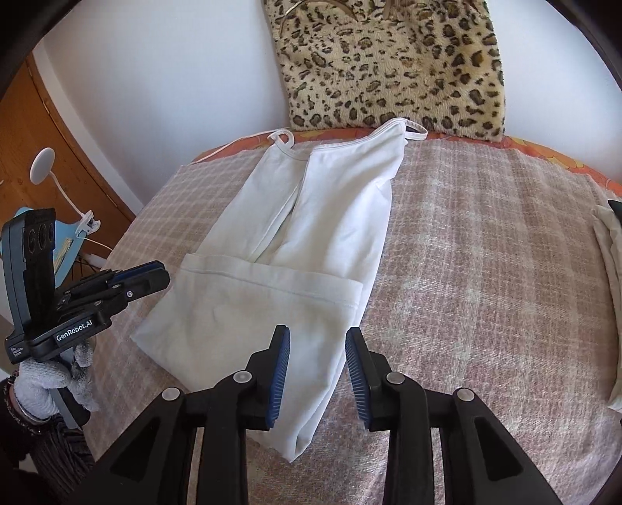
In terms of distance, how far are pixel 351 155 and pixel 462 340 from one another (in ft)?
0.662

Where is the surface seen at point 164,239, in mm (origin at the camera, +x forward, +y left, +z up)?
(305, 221, 42)

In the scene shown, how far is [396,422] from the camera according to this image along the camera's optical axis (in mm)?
60

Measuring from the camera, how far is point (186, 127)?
24.09 inches

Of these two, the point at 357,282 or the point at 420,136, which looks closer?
the point at 357,282

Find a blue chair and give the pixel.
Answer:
(65, 241)

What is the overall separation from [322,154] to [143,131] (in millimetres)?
965

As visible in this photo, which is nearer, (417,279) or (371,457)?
(371,457)

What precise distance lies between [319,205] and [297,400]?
0.156 metres

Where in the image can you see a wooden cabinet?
[32,123]

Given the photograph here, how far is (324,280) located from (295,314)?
0.028m

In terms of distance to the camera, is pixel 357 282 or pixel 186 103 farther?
pixel 186 103

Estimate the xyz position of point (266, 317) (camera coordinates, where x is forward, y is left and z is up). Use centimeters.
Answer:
(15.1, 3.1, -3.2)

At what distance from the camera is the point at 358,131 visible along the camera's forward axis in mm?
320

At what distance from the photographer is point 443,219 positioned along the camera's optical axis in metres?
0.172

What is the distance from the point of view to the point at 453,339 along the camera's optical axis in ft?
0.412

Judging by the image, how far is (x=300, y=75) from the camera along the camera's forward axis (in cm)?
31.4

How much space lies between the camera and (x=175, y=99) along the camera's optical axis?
51.4 cm

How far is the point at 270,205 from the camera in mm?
235
